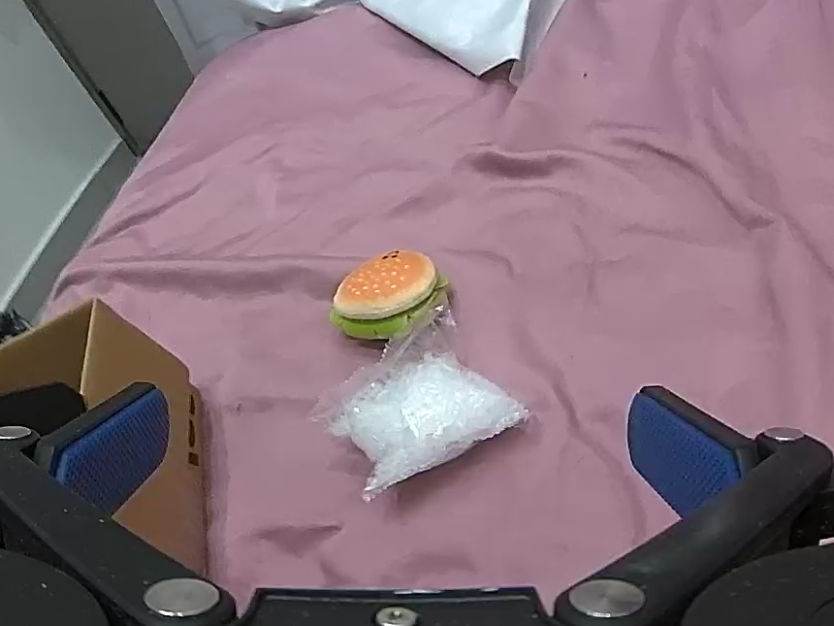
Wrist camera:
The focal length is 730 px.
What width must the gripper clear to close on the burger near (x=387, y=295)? My estimate is 6 cm.
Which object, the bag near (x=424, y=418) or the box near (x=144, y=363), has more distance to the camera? Probably the box.
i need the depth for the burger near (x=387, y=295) The burger near (x=387, y=295) sits about 36 cm away.
